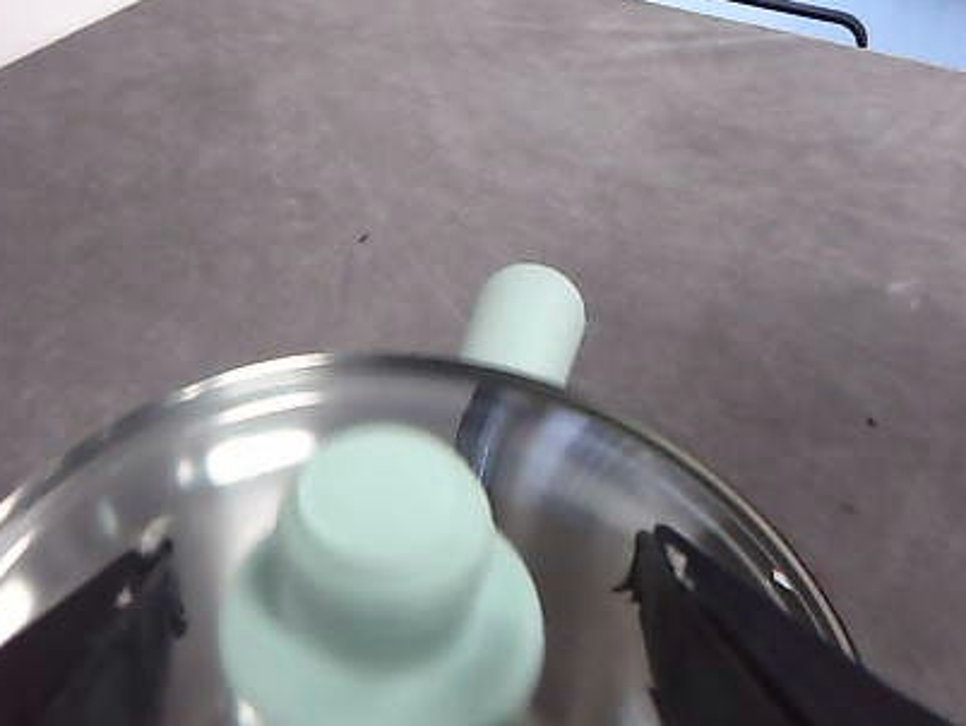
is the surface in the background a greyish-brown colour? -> yes, it's a mottled greyish-brown.
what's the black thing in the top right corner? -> it's a bent black bar that looks like a handle.
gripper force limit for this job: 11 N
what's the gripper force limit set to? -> 11 N
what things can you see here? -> a pot with a glass lid, gripper fingers, a countertop
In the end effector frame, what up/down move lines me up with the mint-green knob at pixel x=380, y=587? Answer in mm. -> 17mm down.
